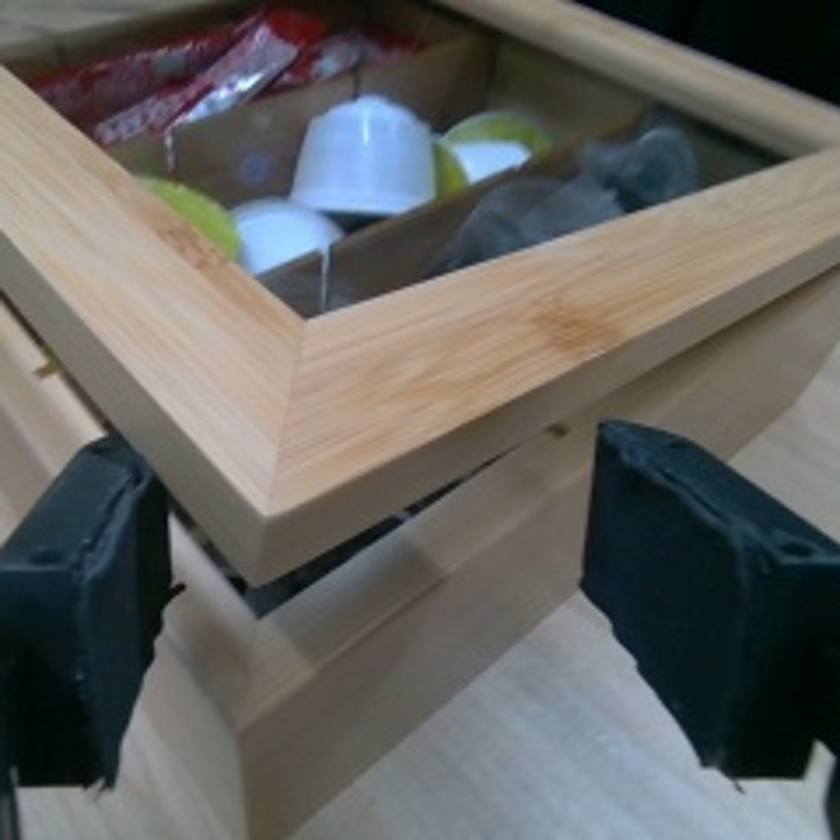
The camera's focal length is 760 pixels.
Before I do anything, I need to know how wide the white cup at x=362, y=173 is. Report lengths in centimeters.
Something like 3.9 cm.
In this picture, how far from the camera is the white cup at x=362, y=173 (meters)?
It's roughly 0.220 m from the lens.
